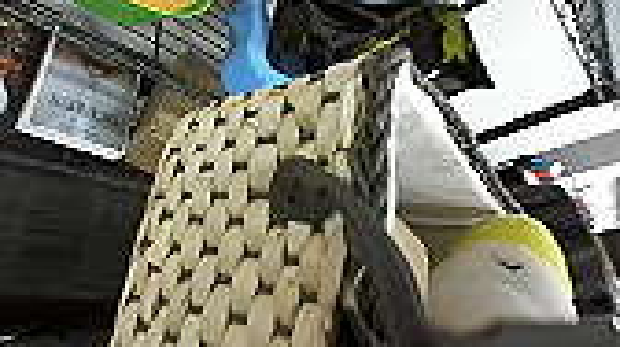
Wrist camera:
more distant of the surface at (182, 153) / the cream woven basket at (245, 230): surface at (182, 153)
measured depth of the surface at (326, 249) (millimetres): 134
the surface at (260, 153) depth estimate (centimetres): 18.0
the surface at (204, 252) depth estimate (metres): 0.174
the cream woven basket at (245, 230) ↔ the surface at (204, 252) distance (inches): 1.1
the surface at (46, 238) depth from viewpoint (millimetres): 747
